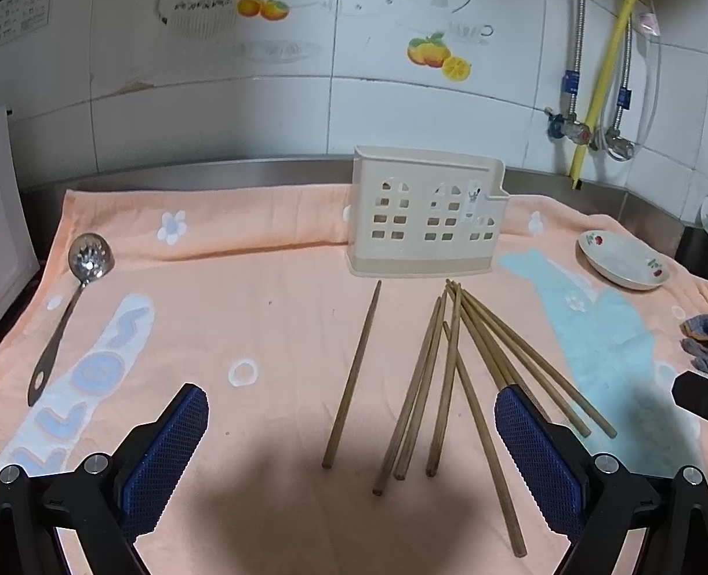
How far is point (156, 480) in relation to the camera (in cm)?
6.9

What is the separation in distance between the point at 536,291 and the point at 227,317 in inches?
14.72

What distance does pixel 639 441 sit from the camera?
0.725 feet

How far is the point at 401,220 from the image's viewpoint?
38.7cm

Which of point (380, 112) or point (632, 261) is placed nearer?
point (380, 112)

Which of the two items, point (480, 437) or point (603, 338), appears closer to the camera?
point (480, 437)

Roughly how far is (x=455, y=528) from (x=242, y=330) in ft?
0.804

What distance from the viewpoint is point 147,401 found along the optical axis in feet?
0.775

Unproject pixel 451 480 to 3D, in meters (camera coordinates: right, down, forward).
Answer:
(0.066, 0.129, 0.207)

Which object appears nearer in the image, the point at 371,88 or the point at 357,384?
the point at 357,384

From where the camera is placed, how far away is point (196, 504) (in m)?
0.175

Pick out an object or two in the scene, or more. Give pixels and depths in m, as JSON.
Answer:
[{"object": "small white dish", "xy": [624, 261], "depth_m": 0.507}, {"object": "slotted metal spoon", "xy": [76, 298], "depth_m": 0.331}, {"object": "peach towel", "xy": [261, 284], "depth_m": 0.388}, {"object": "cream slotted utensil holder", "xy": [427, 214], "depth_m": 0.385}]

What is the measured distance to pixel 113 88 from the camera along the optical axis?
330 mm

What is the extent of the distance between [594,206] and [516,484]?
59.7 centimetres

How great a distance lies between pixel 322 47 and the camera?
37.5 centimetres

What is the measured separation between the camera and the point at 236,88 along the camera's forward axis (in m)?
0.381

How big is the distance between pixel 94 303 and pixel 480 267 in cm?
47.7

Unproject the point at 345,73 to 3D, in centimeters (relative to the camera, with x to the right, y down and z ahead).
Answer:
(-1.1, -27.5, 40.2)
